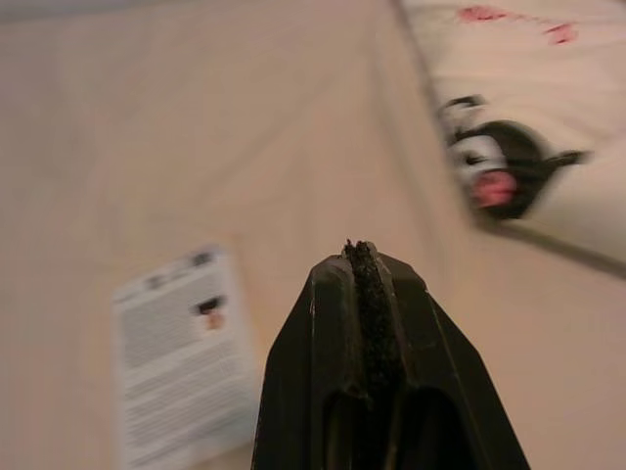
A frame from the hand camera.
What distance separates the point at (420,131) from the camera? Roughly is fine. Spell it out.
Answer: Forty-seven centimetres.
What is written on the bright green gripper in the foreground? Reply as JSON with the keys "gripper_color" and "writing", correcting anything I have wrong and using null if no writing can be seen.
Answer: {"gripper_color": "black", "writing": null}
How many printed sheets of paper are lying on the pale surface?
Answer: There is one printed sheet of paper.
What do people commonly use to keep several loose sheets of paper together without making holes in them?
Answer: A paper clip.
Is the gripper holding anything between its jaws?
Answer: No, nothing.
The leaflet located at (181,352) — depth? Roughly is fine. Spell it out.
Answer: Thirty-seven centimetres.
